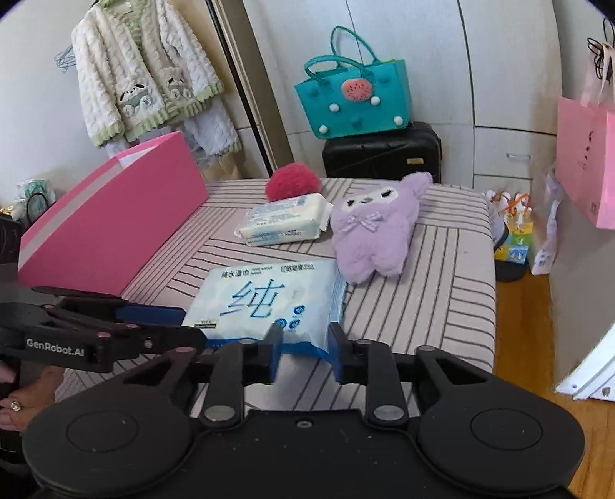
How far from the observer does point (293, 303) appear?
17.6cm

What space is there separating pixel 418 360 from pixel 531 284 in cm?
113.3

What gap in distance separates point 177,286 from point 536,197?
108.7 cm

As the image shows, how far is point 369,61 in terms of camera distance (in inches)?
28.71

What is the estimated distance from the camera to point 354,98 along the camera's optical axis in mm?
674

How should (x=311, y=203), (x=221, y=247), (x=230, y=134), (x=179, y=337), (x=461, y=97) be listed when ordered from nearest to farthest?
(x=179, y=337), (x=311, y=203), (x=221, y=247), (x=461, y=97), (x=230, y=134)

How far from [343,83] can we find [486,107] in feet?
1.590

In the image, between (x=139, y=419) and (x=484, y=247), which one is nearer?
(x=139, y=419)

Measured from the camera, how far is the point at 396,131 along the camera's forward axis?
2.421ft

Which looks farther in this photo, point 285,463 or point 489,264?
point 489,264

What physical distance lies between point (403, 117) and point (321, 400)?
777mm

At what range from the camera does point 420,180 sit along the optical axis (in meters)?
0.223

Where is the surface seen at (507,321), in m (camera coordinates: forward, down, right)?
(0.788, 0.188, 0.696)

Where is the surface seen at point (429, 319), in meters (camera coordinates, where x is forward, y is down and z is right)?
(0.171, 0.034, 0.081)

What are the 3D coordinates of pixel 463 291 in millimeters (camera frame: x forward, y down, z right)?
(178, 18, 112)

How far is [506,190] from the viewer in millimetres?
847

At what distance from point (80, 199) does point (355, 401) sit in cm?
49.6

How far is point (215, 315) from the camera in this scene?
0.197 meters

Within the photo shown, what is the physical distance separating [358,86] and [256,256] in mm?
632

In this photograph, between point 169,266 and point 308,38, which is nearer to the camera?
point 169,266

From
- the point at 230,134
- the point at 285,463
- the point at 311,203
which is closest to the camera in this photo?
the point at 285,463

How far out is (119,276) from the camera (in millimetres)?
279

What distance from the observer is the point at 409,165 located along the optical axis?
731 millimetres
